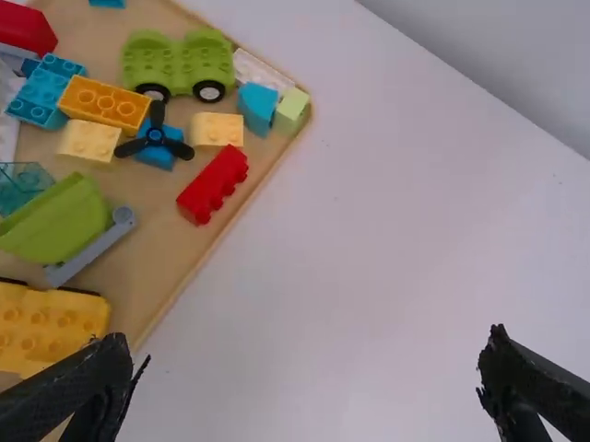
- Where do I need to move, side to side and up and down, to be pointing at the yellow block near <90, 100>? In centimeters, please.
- 17.4 centimetres to the left, then 3.5 centimetres up.
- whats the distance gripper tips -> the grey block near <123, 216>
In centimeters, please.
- ~21.2 centimetres.
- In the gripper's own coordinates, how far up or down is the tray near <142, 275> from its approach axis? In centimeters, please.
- 8.5 centimetres down.
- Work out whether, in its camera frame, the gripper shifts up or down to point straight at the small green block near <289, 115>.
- Up.
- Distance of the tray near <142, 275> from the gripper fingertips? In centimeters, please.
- ~22.1 centimetres.
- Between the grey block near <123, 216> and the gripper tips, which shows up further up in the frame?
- The grey block near <123, 216>.
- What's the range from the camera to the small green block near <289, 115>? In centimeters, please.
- ~31.2 centimetres.
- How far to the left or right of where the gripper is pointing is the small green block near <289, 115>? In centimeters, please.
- 1.2 centimetres to the left.
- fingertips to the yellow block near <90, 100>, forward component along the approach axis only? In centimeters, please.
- ~23.6 centimetres.
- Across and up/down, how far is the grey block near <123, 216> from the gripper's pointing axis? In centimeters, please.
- 12.9 centimetres to the left, then 3.6 centimetres down.
